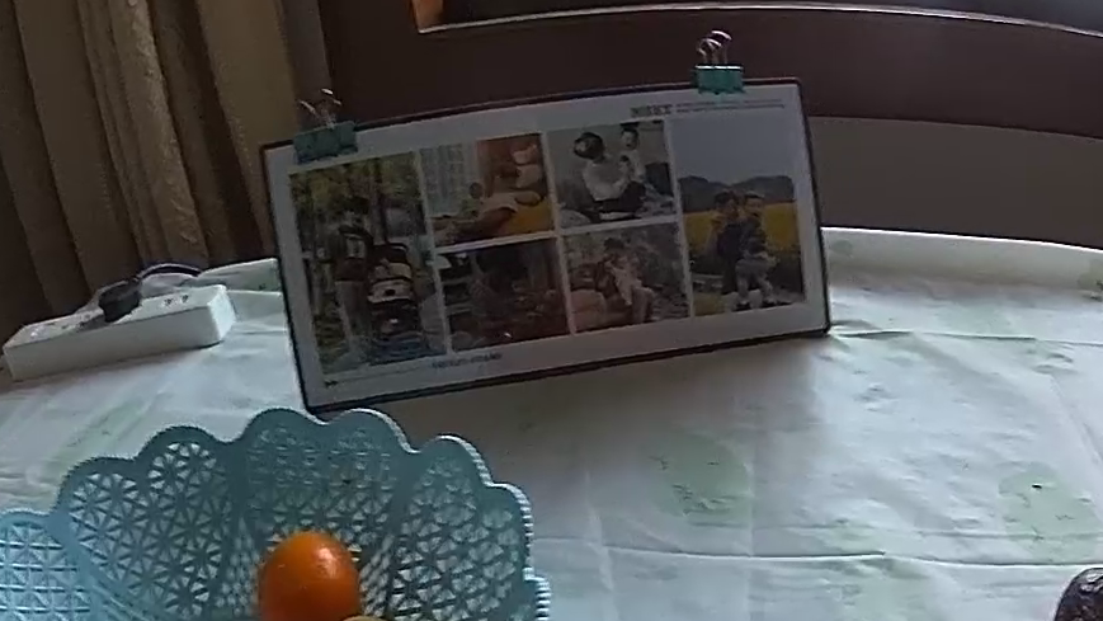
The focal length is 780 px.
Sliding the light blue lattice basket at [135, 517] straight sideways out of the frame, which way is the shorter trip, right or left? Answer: left
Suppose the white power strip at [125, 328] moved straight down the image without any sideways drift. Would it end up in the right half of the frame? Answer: no
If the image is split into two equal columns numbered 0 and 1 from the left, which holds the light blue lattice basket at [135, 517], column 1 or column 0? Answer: column 0
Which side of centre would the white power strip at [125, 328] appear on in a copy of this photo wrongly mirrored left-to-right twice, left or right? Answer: left
